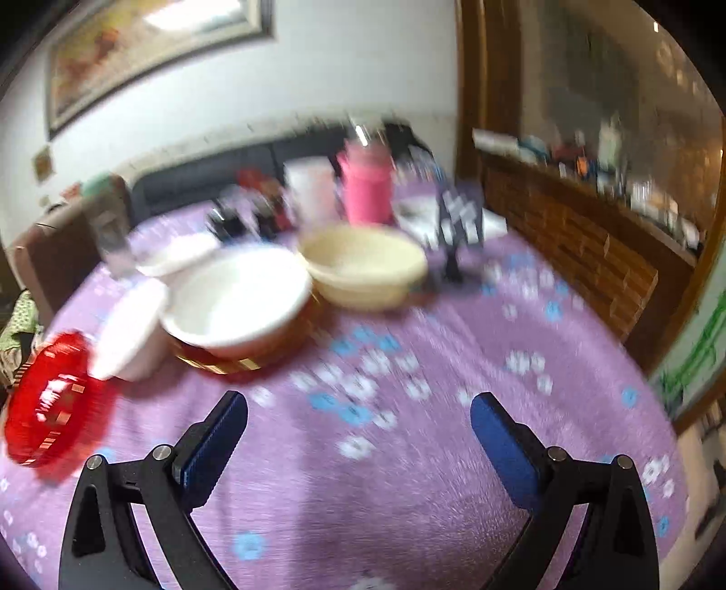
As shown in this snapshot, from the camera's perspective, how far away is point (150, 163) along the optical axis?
4.143ft

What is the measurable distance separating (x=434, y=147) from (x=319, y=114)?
0.801 meters

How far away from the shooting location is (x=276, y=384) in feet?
0.808

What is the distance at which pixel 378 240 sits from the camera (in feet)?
1.182

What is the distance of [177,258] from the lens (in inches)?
15.41

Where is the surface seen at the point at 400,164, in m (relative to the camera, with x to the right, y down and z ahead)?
(0.201, -0.708, 1.188)

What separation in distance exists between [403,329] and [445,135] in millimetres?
1854

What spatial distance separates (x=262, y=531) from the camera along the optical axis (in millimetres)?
144

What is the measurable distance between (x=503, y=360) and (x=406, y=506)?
0.174 metres

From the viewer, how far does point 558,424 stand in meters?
0.195

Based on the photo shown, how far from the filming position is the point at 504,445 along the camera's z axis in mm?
77

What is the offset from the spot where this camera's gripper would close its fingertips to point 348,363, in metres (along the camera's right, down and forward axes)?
(-0.011, 0.012, 0.135)

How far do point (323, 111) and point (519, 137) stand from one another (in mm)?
1151

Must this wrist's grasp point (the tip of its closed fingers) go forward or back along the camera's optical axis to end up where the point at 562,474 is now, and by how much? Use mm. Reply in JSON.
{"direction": "back", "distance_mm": 77}

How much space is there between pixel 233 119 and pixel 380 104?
36.26 inches

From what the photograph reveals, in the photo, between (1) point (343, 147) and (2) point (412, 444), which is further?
(1) point (343, 147)

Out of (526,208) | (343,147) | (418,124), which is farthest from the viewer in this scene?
(418,124)

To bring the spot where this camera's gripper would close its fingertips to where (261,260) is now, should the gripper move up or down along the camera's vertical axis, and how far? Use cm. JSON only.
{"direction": "up", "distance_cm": 9.8}

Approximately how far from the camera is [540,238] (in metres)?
0.889

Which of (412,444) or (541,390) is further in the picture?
(541,390)

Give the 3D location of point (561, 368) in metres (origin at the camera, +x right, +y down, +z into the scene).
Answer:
(0.221, 0.061, 0.242)

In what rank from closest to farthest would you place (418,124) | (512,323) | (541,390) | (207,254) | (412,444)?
(412,444) < (541,390) < (512,323) < (207,254) < (418,124)

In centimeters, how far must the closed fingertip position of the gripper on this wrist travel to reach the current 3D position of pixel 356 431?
10.1

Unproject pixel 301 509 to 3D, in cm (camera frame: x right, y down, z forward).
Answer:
(-4.1, 14.1, 16.0)

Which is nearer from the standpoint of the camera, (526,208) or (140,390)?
(140,390)

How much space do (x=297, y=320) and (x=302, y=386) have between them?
7.9cm

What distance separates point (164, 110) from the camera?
1072 millimetres
